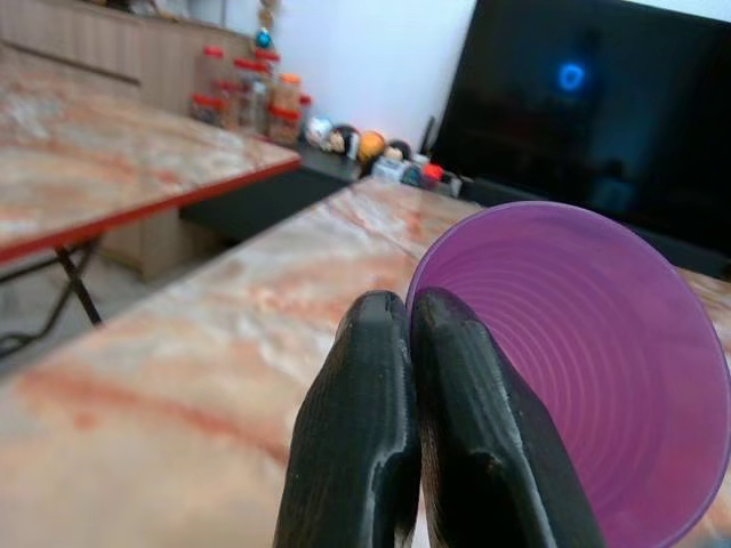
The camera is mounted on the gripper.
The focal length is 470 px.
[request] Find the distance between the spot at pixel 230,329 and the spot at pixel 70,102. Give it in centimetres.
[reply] ~85.1 cm.
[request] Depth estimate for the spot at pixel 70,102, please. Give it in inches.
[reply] ~37.4 in.
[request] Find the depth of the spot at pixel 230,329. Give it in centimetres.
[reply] ~38.1 cm.
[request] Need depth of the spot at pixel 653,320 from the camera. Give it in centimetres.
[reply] ~11.1 cm.
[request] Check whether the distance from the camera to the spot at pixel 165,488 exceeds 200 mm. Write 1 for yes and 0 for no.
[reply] 1
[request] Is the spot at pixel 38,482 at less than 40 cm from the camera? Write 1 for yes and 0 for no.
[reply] 1
